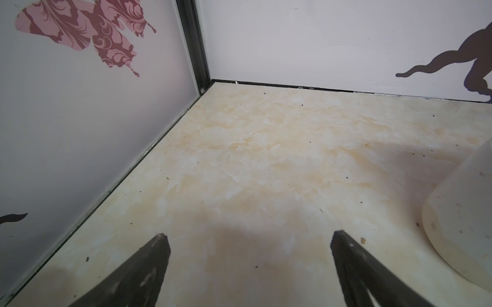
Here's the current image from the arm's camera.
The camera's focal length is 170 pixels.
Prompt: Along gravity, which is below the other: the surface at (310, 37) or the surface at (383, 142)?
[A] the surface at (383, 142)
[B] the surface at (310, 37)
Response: [A]

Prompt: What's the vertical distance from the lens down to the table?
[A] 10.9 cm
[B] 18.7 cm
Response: [B]

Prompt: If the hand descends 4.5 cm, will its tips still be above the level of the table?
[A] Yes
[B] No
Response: [A]

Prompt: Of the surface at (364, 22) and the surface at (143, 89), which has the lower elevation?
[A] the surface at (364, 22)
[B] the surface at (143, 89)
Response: [B]

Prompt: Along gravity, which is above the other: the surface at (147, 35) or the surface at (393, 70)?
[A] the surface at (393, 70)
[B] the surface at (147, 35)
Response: [B]

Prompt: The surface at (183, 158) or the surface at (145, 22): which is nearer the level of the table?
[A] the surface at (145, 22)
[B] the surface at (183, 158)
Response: [B]

